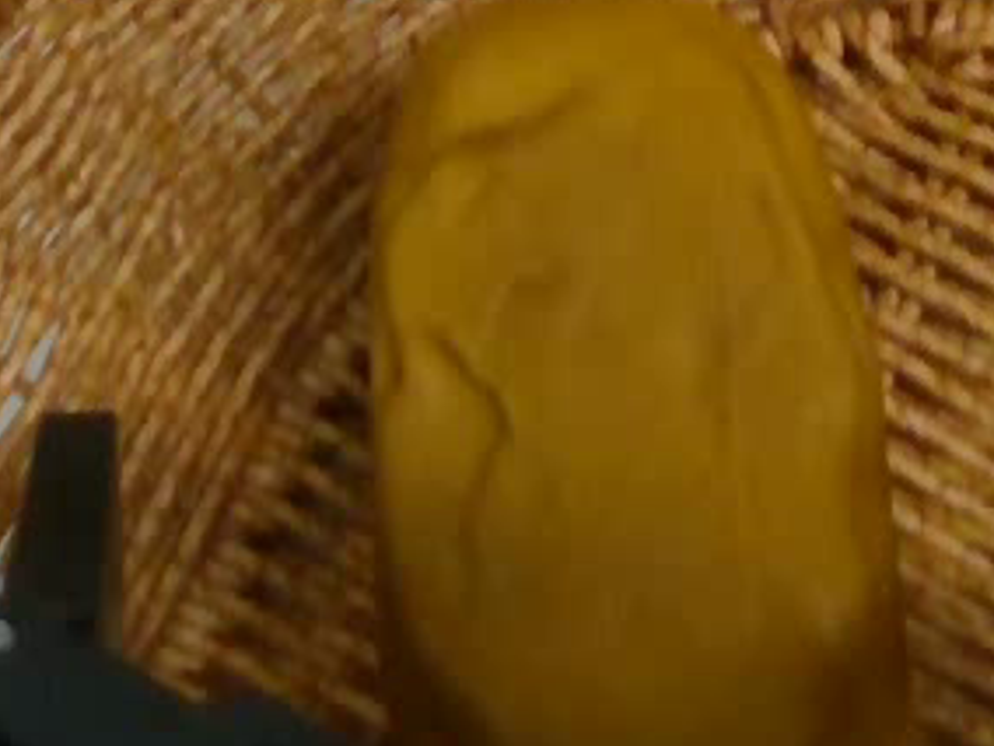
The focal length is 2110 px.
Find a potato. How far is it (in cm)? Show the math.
Location: (628, 387)
Edges: (371, 408), (884, 377)
Size in pixels = sqrt((884 - 371)**2 + (408 - 377)**2) = 514 px
Actual size ~ 4.8 cm
Depth = focal length * actual size / size in pixels = 2110 * 4.8 / 514 = 19.7 cm
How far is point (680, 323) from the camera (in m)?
0.20
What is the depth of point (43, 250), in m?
0.24
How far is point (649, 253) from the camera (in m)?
0.20
